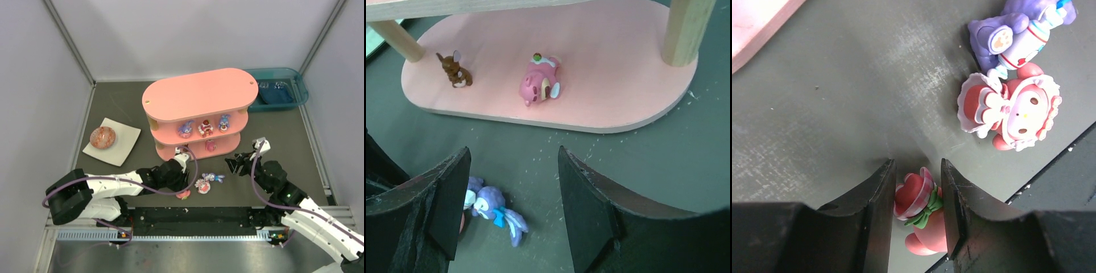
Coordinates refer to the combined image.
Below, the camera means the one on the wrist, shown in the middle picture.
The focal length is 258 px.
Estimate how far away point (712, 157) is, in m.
0.23
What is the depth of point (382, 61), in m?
0.48
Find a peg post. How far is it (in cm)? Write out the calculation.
Location: (687, 11)
Edge pixels: (671, 1), (710, 16)
Size in the image = sqrt((710 - 671)**2 + (16 - 1)**2) = 42 px
Physical size ~ 3.2 cm
Depth = focal length * physical size / size in the image = 258 * 3.2 / 42 = 19.7 cm
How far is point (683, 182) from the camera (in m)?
0.23
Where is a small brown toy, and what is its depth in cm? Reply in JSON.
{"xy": [456, 70], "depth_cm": 31.7}
